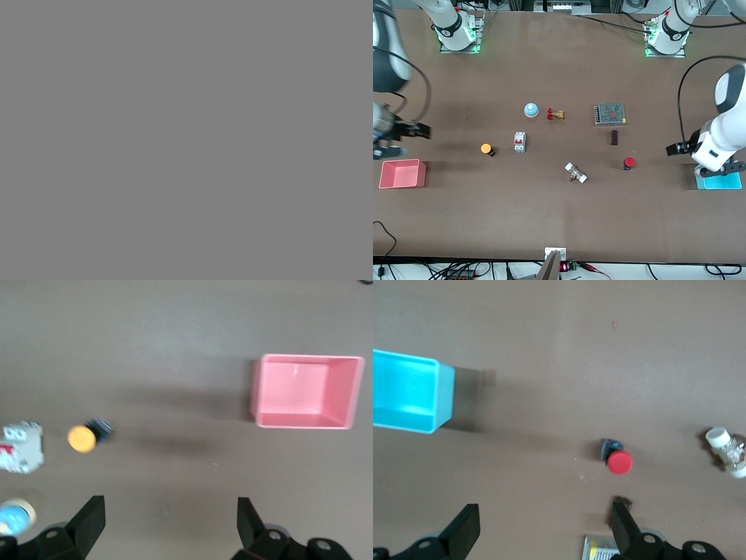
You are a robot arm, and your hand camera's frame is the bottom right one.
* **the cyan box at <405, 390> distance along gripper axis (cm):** 23.1
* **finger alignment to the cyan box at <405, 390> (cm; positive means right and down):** [-25.9, -9.7]
